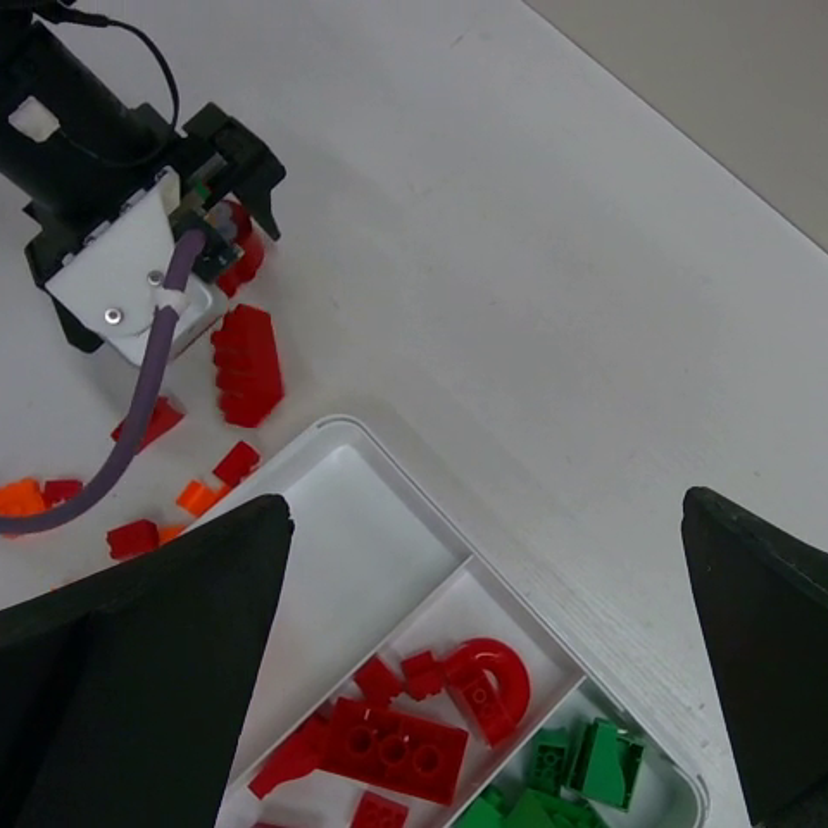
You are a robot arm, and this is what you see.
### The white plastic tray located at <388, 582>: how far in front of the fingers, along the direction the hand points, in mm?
87 mm forward.

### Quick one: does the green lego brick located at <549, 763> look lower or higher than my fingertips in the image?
In the image, the green lego brick located at <549, 763> appears lower than the fingertips.

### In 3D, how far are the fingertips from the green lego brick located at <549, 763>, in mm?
I'd put it at 234 mm.

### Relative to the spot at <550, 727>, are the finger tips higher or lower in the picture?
In the picture, the finger tips appear higher than the spot at <550, 727>.

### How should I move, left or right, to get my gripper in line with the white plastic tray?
Left.

